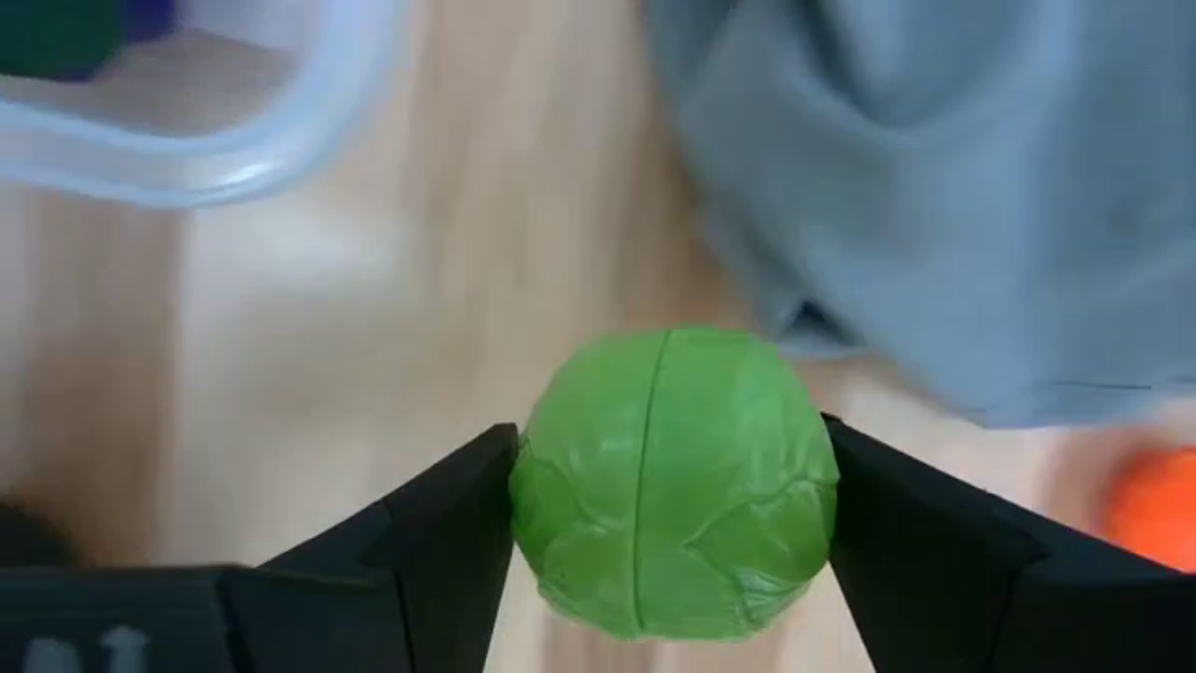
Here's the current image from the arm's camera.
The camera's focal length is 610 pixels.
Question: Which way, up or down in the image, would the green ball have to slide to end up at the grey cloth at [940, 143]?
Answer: up

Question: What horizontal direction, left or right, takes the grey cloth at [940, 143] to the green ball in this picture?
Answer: left

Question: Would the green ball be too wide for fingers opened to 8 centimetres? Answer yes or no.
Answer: no

